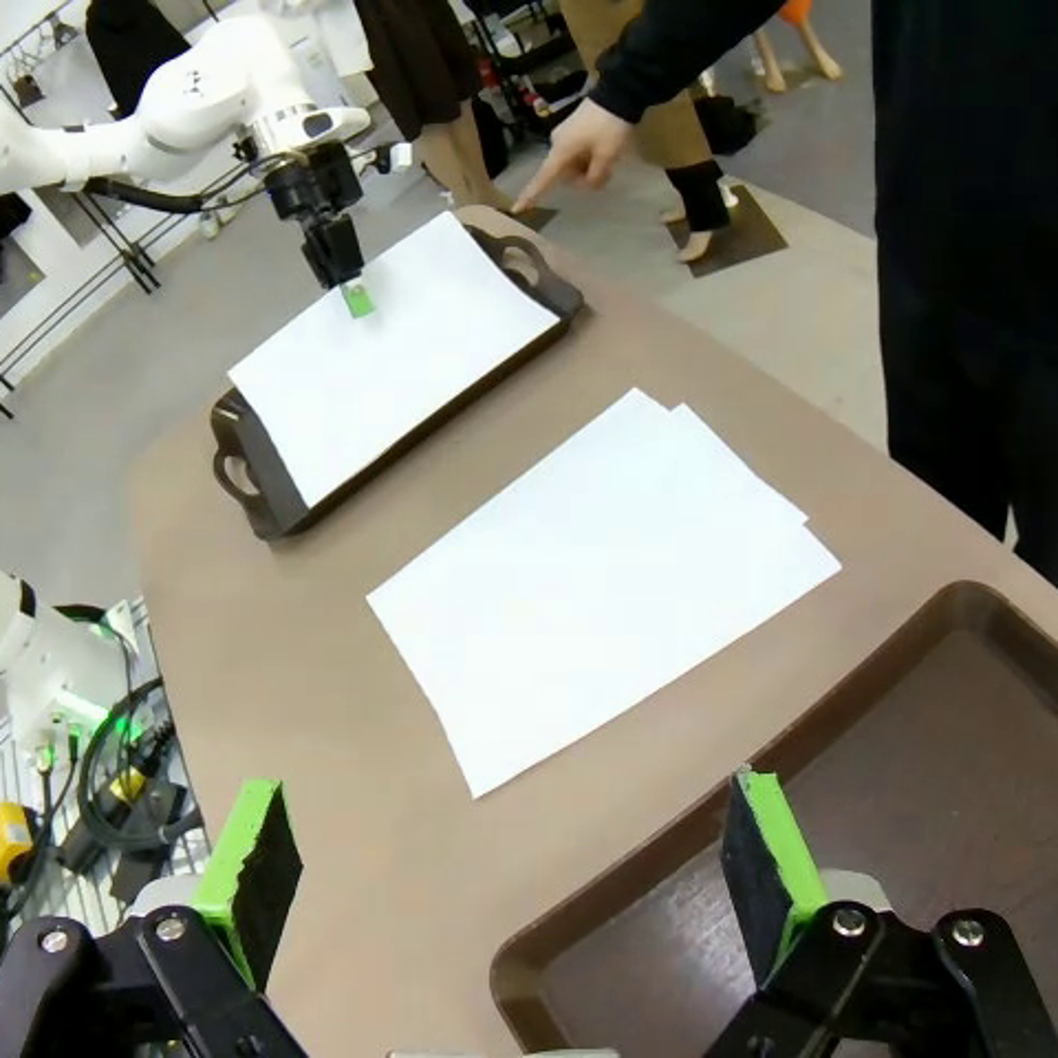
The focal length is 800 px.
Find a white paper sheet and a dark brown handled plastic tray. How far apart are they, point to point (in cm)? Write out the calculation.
White paper sheet: pixel (336, 384), depth ≈ 86.0 cm
Dark brown handled plastic tray: pixel (944, 776), depth ≈ 40.4 cm
Difference across the image ≈ 54.7 cm
Depth difference = 86.0 − 40.4 = 45.6 cm
Total distance = √(difference across the image² + depth difference²) = √(54.7² + 45.6²) = 71.2 cm
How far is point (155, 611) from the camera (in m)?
0.788
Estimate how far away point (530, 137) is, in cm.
295.1
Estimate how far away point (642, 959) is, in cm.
42.0
